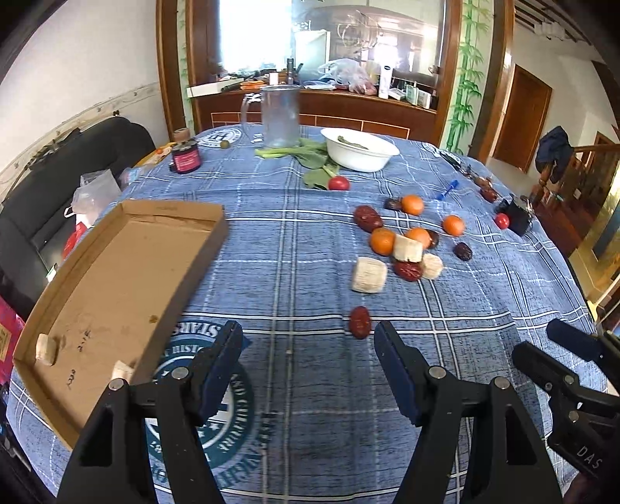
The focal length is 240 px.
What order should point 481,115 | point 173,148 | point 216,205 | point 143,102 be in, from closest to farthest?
point 216,205, point 173,148, point 481,115, point 143,102

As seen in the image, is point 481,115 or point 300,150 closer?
point 300,150

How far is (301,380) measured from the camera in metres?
0.170

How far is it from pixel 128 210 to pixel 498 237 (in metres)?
0.588

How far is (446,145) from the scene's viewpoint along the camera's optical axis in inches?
36.93

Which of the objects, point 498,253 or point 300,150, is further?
point 300,150

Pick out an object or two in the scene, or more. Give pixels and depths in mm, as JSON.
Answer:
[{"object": "cardboard tray", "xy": [182, 277], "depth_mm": 190}, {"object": "blue checked worktop", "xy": [295, 240], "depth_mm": 281}, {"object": "lone red date", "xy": [359, 322], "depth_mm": 196}]

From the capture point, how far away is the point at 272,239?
0.282m

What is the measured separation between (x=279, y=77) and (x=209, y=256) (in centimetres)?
102.2

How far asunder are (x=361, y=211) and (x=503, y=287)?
225mm

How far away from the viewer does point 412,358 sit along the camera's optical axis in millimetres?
80

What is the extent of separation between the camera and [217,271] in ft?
0.804

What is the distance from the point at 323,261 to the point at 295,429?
0.560ft

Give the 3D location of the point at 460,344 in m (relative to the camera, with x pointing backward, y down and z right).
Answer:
(-0.189, 0.082, 0.149)

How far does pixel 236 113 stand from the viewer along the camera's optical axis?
0.960 meters

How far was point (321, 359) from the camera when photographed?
0.184 meters

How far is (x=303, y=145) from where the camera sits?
0.468 metres

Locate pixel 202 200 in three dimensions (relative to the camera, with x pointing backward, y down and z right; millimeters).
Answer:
(-323, -90, -160)
